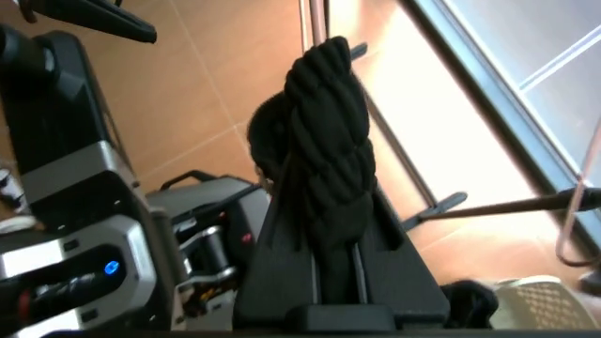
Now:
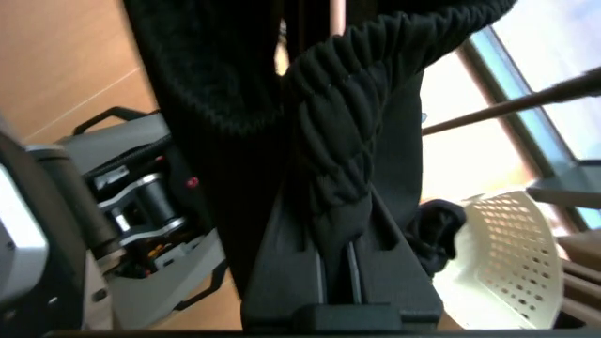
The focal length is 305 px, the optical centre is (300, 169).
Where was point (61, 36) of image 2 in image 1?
[163, 110]
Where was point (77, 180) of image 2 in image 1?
[172, 234]
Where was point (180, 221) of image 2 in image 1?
[232, 270]
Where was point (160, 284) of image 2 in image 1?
[208, 325]
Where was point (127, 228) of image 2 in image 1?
[189, 271]
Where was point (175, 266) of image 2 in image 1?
[221, 310]
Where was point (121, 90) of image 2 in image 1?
[199, 154]
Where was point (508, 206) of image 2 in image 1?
[551, 296]
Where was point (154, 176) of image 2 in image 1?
[215, 229]
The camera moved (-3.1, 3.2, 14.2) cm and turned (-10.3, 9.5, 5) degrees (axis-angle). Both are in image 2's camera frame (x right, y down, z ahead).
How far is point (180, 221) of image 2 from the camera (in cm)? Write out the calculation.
Match in image 1: (232, 270)
Lens distortion: small
Corrected for the turn = (232, 270) rotated by (10.3, -9.5, -5) degrees = (188, 223)
Parallax in x = 188 − 180 = 8 px, too small to triangulate
Estimated depth ≈ 90.5 cm
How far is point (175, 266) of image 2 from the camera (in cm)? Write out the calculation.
Match in image 1: (221, 310)
Lens distortion: small
Corrected for the turn = (221, 310) rotated by (10.3, -9.5, -5) degrees = (182, 262)
Parallax in x = 182 − 175 = 7 px, too small to triangulate
Estimated depth ≈ 85.6 cm
